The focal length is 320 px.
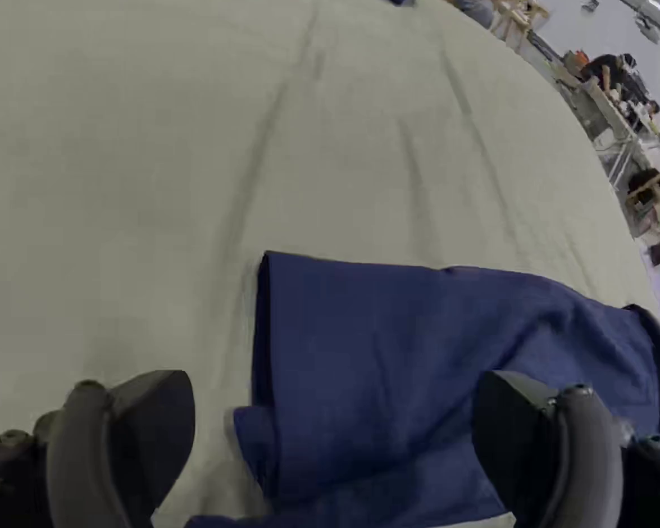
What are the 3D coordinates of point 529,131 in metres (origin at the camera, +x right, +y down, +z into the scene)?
(0.348, -0.222, 0.450)

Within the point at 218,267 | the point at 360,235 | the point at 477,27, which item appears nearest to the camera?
the point at 218,267

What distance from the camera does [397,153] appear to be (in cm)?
26.2

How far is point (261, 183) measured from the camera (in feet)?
0.644

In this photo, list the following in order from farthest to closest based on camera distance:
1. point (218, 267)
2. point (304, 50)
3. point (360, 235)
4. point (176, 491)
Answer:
point (304, 50)
point (360, 235)
point (218, 267)
point (176, 491)

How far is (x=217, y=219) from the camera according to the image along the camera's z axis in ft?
0.576

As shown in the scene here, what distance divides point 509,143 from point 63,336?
0.507m

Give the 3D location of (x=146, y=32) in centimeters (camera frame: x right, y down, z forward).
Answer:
(-17.4, -21.0, 21.1)

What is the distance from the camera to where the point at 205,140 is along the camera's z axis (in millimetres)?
193

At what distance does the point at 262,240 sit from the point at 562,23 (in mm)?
8563

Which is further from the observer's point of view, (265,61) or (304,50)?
(304,50)

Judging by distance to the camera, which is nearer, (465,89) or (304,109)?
(304,109)

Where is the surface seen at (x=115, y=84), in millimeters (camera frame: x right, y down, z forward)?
(-164, -130, 179)

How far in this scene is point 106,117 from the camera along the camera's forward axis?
16.8 cm

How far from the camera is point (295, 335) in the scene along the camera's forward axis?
160 mm

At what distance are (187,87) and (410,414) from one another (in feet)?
0.878

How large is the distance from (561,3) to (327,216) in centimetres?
843.6

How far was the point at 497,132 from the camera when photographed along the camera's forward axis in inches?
14.89

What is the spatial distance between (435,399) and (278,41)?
34.2cm

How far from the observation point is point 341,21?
343 millimetres

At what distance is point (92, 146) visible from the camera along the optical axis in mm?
158

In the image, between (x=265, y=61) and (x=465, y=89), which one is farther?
(x=465, y=89)

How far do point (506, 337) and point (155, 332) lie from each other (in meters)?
0.220
